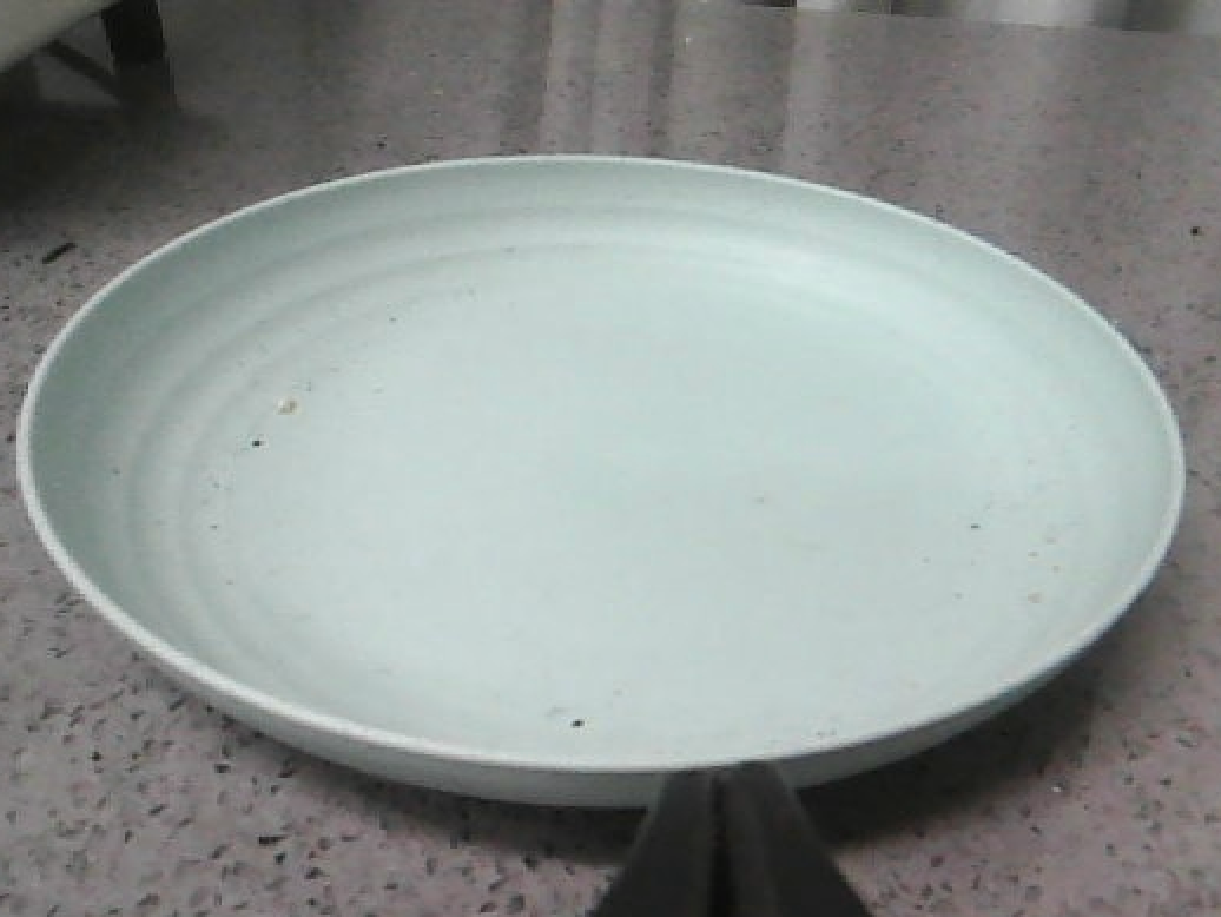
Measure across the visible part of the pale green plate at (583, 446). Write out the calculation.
Actual span ≈ 18.5 cm
Edges: (20, 480), (1184, 480)
Span in the image = 1184 − 20 = 1164 px
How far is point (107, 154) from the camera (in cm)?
34.6
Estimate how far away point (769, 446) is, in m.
0.24
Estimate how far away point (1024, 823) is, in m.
0.17
